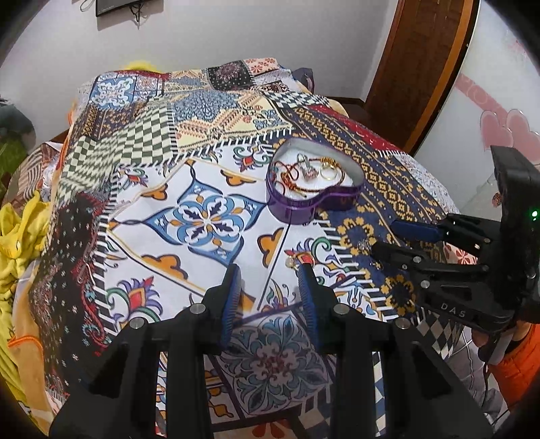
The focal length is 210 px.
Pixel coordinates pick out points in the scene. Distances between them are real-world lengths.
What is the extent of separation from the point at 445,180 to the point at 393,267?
112.4 centimetres

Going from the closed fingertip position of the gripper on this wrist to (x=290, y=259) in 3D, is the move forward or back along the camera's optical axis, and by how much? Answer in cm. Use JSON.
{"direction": "forward", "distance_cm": 4.2}

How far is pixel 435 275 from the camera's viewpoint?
114 millimetres

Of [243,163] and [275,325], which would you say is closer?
[275,325]

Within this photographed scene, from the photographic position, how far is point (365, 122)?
170.1 cm

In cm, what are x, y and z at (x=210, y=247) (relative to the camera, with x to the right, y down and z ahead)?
(-4.9, 2.4, 16.1)

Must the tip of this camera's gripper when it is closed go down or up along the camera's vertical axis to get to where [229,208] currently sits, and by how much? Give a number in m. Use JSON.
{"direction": "up", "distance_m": 0.044}

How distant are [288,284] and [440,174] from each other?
1222mm

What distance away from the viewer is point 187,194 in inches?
8.14

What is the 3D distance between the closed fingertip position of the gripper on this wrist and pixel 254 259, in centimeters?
3.9

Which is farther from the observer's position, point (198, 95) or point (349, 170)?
point (198, 95)

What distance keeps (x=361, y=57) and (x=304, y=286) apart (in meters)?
2.20

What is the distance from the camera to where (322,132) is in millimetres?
289

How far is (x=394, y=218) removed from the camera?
202 millimetres

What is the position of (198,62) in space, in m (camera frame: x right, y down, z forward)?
(-0.472, -1.014, 1.015)

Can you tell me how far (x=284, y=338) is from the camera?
11.5 cm

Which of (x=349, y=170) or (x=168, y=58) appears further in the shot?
(x=168, y=58)

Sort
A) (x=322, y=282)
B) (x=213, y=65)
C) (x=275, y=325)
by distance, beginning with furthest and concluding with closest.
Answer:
1. (x=213, y=65)
2. (x=322, y=282)
3. (x=275, y=325)

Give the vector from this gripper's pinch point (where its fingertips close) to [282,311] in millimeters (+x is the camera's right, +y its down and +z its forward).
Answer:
(9, 30, 4)

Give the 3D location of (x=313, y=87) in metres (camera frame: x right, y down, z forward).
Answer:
(0.302, -0.933, 1.261)

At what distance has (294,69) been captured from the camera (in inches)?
53.14

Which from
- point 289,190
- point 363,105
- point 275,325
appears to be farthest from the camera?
point 363,105

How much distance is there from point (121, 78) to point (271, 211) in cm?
59.5

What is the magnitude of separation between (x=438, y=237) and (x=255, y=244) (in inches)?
6.78

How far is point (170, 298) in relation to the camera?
0.380 ft

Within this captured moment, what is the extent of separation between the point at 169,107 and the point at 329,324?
0.37 metres

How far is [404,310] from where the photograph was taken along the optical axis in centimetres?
13.9
